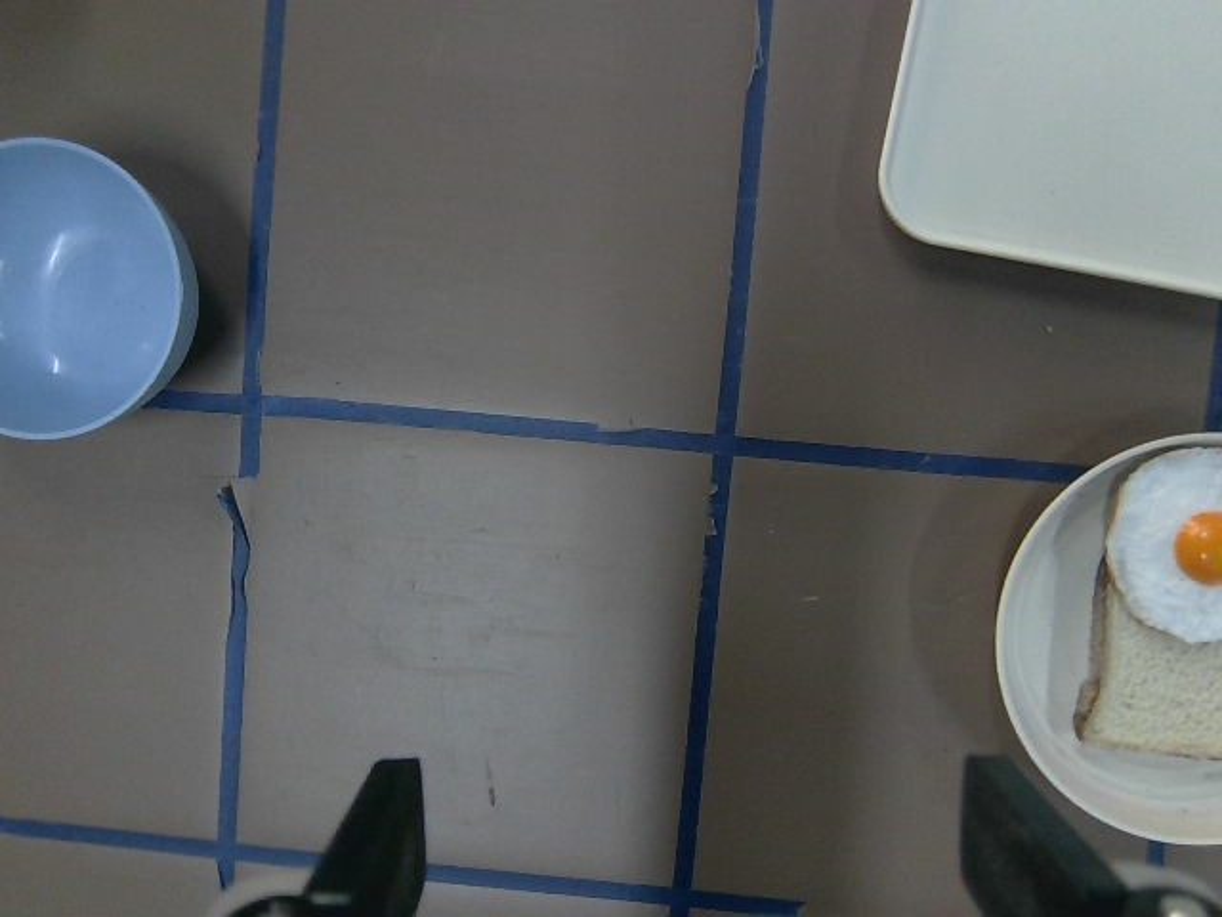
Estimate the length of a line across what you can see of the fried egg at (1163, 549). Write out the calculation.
True size ≈ 8.2 cm
Endpoints: (1163, 455), (1163, 629)
Size in the image = 629 − 455 = 174 px
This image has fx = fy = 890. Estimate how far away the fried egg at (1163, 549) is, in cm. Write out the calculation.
Distance = focal length × true size ÷ size in the image = 890 × 8.2 ÷ 174 = 41.9 cm
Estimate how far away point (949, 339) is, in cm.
43.9
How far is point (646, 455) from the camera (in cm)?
44.7
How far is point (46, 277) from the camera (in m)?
0.440
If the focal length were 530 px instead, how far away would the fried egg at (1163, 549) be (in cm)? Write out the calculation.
Distance = focal length × true size ÷ size in the image = 530 × 8.2 ÷ 174 = 25.0 cm
